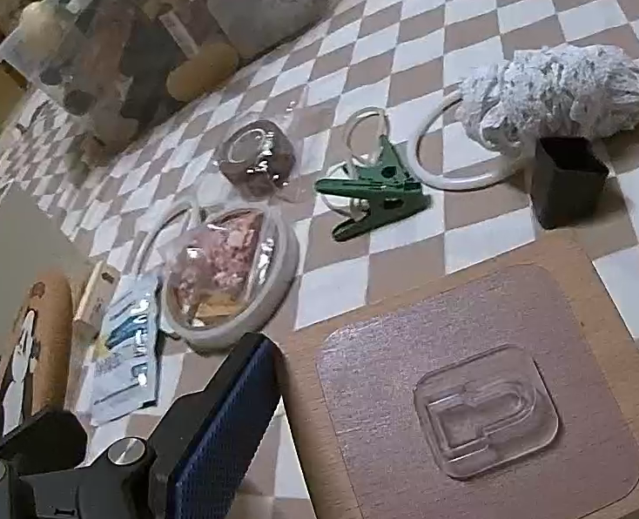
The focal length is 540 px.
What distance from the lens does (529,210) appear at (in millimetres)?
213

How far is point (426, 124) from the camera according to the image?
28.8 cm

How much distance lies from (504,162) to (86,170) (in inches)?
21.71

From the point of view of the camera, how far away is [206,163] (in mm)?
423

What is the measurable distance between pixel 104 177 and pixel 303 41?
0.28 metres

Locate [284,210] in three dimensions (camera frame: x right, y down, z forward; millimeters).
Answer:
(-21, -28, 319)

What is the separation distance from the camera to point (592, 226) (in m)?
0.19

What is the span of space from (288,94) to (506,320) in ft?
1.14

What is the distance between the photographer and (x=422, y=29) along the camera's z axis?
0.36m

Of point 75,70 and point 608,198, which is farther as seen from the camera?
point 75,70

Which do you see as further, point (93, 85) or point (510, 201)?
point (93, 85)

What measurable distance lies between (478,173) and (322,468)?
178 mm

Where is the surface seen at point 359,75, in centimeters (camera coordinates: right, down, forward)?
(2.6, -13.1, 37.0)

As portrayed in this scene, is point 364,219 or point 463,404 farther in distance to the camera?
point 364,219

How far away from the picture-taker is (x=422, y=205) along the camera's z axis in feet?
0.82

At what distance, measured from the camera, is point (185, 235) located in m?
0.31

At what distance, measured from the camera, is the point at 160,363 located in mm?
306
